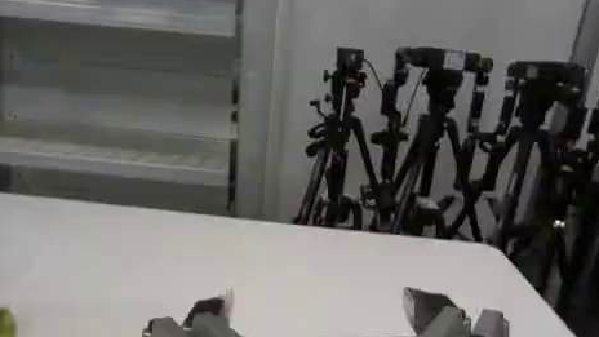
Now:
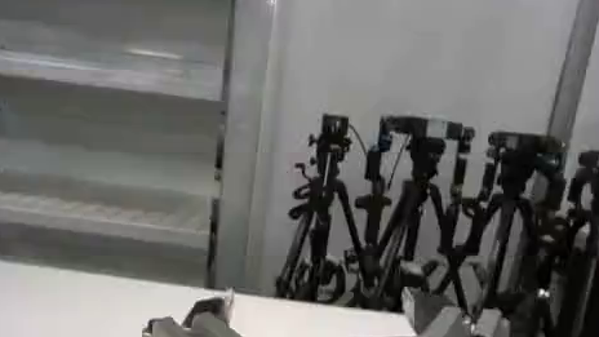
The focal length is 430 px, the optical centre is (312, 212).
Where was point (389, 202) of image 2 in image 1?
[405, 137]
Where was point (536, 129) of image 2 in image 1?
[559, 56]
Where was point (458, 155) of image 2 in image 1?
[476, 88]
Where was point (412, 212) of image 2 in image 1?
[428, 148]
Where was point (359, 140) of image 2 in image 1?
[374, 74]
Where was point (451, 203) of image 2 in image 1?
[467, 138]
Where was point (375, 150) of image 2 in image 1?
[390, 84]
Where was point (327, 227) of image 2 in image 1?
[343, 164]
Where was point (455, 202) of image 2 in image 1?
[471, 136]
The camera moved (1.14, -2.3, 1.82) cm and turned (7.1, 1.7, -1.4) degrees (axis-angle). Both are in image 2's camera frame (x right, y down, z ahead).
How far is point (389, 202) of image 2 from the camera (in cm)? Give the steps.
Same point in image 1: (405, 137)
Lens distortion: small
Corrected for the turn = (405, 137) rotated by (-7.1, -1.7, 1.4) degrees = (392, 193)
Parallax in y = 193 − 202 = -9 px, too small to triangulate
Estimated depth ≈ 113.7 cm
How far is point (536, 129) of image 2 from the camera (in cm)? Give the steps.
Same point in image 1: (559, 56)
Lens distortion: small
Corrected for the turn = (559, 56) rotated by (-7.1, -1.7, 1.4) degrees = (537, 121)
Parallax in y = 121 − 129 = -8 px, too small to triangulate
Estimated depth ≈ 157.1 cm
